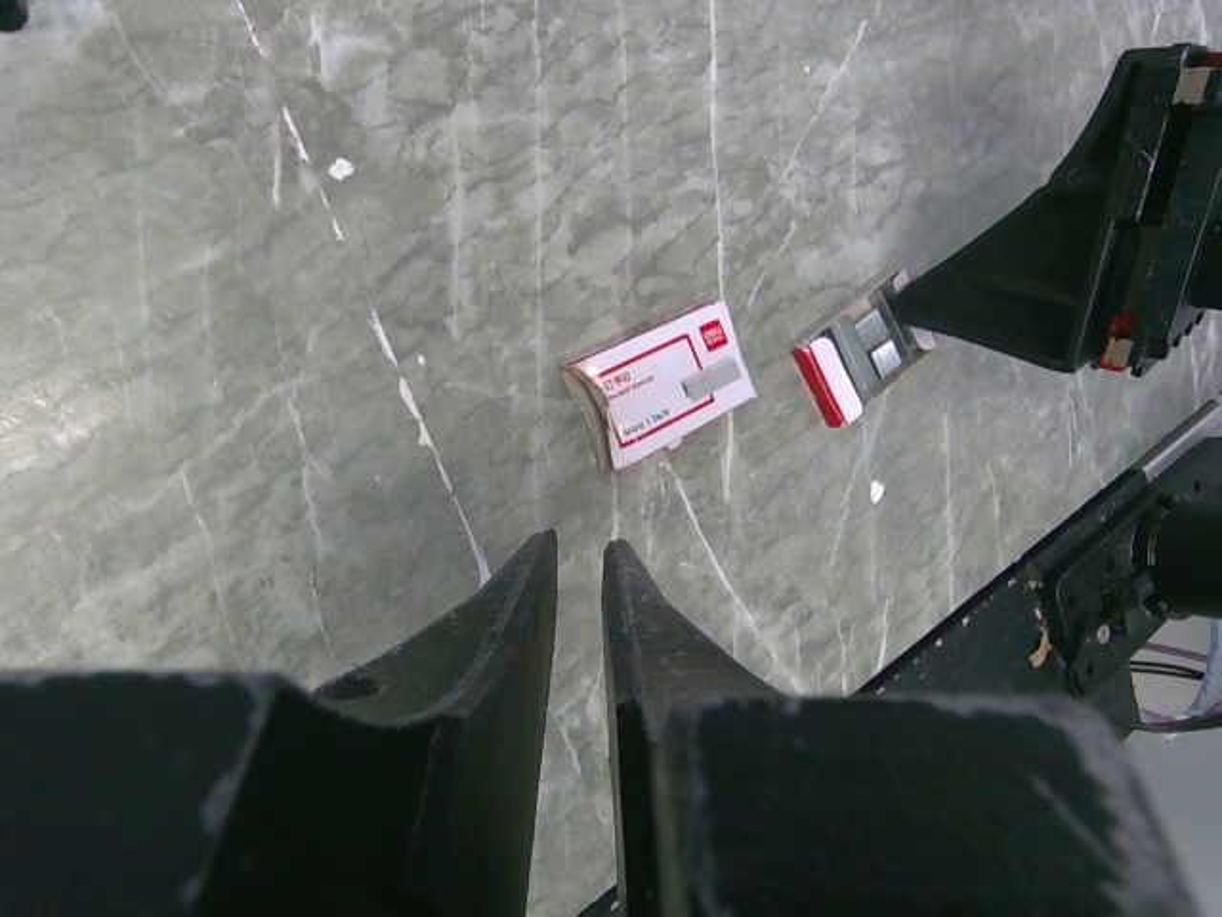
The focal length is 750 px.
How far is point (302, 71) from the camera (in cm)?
21.9
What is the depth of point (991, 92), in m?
0.371
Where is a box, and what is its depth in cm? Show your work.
Position in the image: (669, 381)
Opposite edges: (640, 334), (683, 434)
Apparent size = √((683 − 640)² + (434 − 334)²) = 109 px
Physical size ≈ 3.8 cm
Distance from the camera = focal length × physical size ÷ apparent size = 750 × 3.8 ÷ 109 = 26.1 cm
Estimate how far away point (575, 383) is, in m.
0.254
